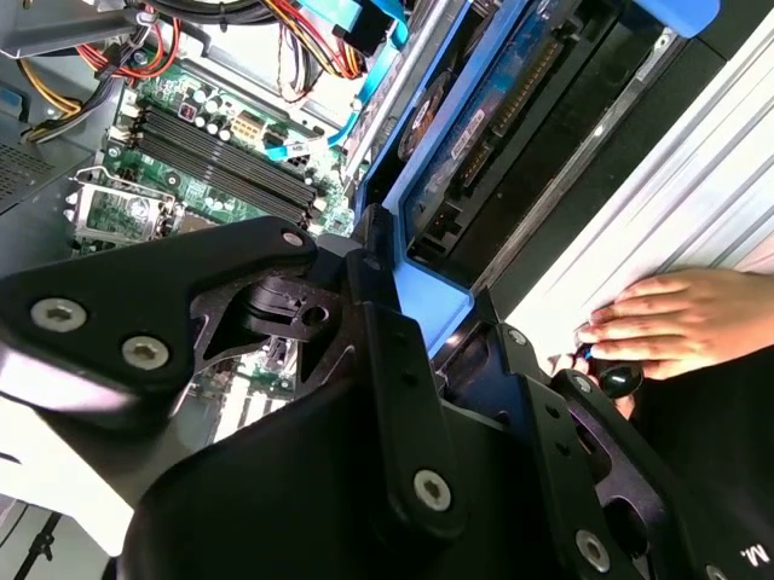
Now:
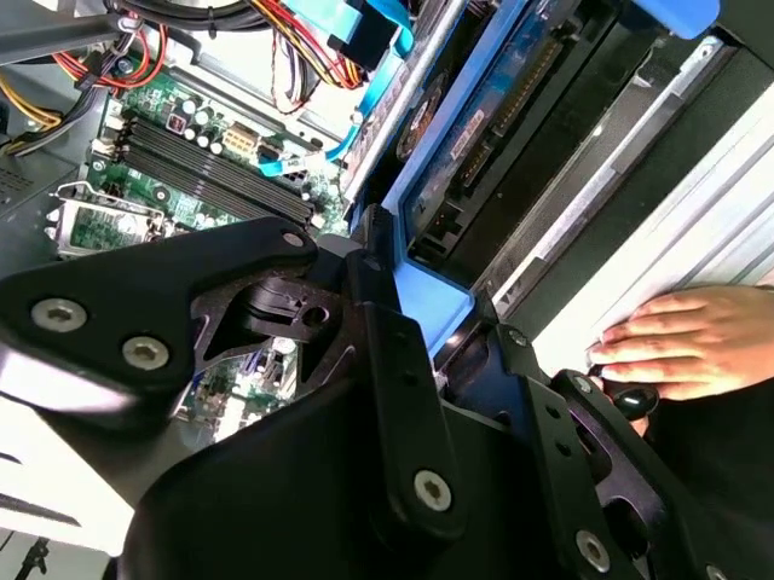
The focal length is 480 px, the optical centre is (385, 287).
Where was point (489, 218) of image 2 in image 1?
moved
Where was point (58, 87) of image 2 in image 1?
[79, 77]
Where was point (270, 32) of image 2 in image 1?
[276, 25]
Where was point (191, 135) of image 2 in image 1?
[201, 123]
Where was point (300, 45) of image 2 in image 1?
[304, 37]
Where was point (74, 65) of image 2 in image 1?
[95, 57]
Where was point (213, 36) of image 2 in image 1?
[224, 30]
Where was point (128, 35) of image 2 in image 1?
[144, 29]
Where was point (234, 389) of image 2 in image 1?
[239, 368]
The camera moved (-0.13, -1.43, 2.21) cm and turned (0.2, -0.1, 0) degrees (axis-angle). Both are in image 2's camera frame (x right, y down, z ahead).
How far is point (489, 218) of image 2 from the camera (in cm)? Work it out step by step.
Same point in image 1: it moved, so can't triangulate
Depth by eye ≈ 14.4 cm
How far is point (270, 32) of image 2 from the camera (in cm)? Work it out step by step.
Same point in image 1: (276, 25)
Lens distortion: small
With the camera's turn undone = (276, 25) rotated by (-0.2, 0.1, 0) degrees = (277, 27)
Disparity in x = 277 - 270 = 7 px, too small to triangulate
Depth by eye ≈ 29.7 cm
